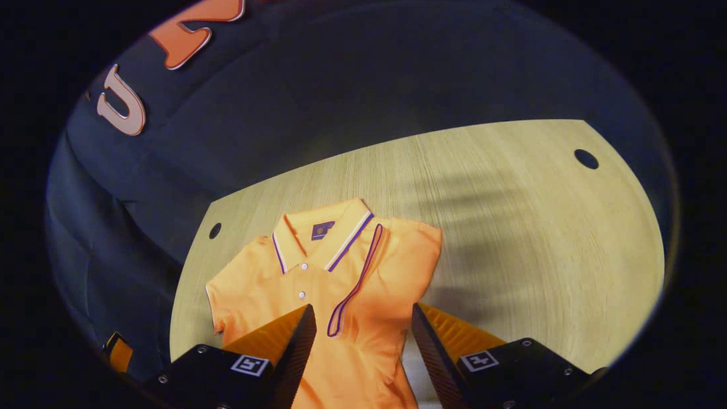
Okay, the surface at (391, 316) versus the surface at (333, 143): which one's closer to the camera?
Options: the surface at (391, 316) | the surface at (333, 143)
the surface at (391, 316)
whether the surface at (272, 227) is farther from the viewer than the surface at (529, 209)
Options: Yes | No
Yes
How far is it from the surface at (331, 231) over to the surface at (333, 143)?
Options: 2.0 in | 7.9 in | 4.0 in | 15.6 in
7.9 in
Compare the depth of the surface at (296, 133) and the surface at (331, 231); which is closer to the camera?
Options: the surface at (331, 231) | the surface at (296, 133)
the surface at (331, 231)
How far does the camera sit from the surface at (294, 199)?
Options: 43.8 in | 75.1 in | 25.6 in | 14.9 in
14.9 in
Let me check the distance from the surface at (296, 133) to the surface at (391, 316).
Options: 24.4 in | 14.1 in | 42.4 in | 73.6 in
14.1 in
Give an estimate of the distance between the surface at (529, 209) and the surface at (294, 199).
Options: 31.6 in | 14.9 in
14.9 in
